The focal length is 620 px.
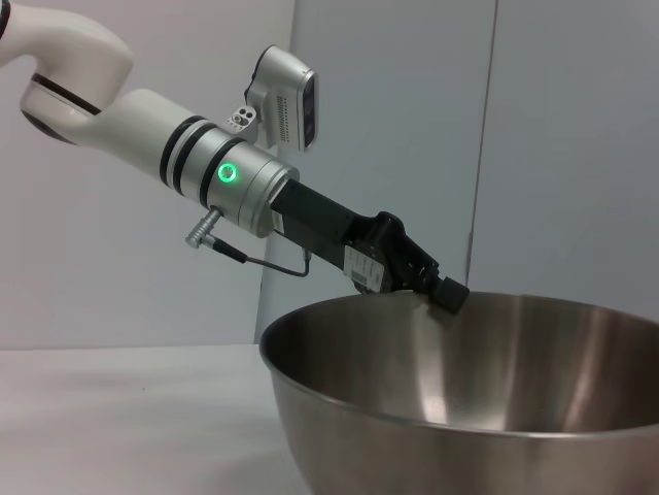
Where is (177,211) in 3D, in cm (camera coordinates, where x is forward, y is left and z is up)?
(86.3, 21.9, 5.1)

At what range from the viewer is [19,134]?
72.3 centimetres

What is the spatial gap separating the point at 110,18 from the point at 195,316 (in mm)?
407

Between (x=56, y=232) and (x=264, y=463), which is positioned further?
(x=56, y=232)

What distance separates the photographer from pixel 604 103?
575 millimetres

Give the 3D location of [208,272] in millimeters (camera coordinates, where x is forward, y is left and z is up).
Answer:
(906, 186, -34)

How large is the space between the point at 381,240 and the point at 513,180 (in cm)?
27.6

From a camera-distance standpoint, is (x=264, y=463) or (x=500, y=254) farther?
(x=500, y=254)

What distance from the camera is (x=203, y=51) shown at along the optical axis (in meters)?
0.859

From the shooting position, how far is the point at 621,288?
0.553 meters

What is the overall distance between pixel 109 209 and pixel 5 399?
1.013 ft

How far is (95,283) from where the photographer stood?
0.804 meters

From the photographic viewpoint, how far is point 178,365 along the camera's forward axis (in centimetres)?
77.4

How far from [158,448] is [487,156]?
1.424ft

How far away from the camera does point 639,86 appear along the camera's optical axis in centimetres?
55.1

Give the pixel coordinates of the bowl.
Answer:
[485,392]

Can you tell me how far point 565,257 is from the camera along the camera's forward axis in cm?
59.4

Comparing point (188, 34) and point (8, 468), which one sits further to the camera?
point (188, 34)
